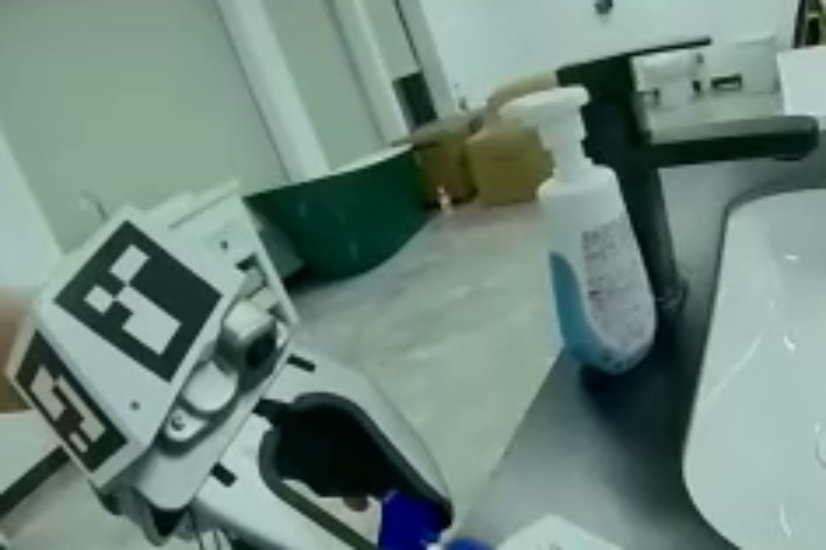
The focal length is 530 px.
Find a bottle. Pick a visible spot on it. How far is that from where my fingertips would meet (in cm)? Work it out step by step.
Where the fingertips would meet: at (423, 538), depth ≈ 10.7 cm
Bottle: at (600, 285), depth ≈ 29.3 cm
Forward = object depth − fingertip depth = 29.3 − 10.7 = 18.6 cm
Right of the fingertips ≈ 8.8 cm
Down from the fingertips ≈ -5.5 cm
Distance = √(forward² + right² + down²) = √(18.6² + 8.8² + (-5.5)²) = 21.3 cm
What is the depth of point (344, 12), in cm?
373.2
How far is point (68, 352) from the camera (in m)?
0.153
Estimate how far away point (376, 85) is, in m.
3.968
